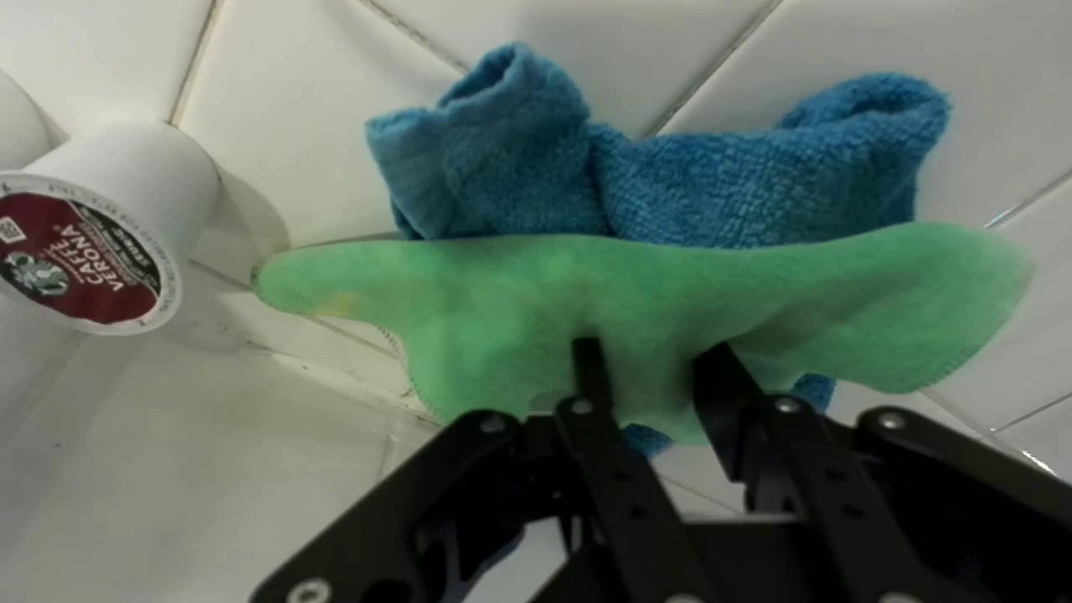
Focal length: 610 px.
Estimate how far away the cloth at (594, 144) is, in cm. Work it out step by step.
Real size ~ 14.0 cm
Opposite edges: (366, 138), (928, 153)
Size in pixels = sqrt((928 - 366)**2 + (153 - 138)**2) = 562 px
Depth = focal length * real size / size in pixels = 610 * 14.0 / 562 = 15.2 cm
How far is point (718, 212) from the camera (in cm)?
15.7
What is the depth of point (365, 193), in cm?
18.8
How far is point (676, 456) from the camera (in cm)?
27.8
